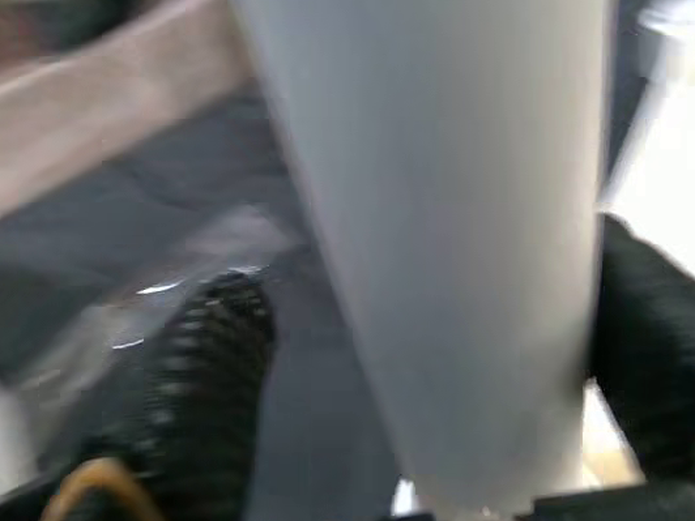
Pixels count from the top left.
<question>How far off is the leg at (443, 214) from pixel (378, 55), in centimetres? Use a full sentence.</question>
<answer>The Euclidean distance from pixel (378, 55) to the leg at (443, 214) measures 2.0 centimetres.</answer>
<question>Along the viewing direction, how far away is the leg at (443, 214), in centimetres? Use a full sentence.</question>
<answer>The leg at (443, 214) lies at roughly 6.2 centimetres from the camera.</answer>
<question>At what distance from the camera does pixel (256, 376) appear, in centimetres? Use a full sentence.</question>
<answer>From the lens, pixel (256, 376) is about 8.8 centimetres away.</answer>
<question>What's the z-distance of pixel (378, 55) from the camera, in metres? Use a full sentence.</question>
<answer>Pixel (378, 55) has a depth from the camera of 0.052 metres.</answer>
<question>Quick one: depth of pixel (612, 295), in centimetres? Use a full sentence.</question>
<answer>Looking through the camera, pixel (612, 295) is about 7.4 centimetres away.</answer>
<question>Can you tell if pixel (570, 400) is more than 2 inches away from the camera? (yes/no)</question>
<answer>yes</answer>
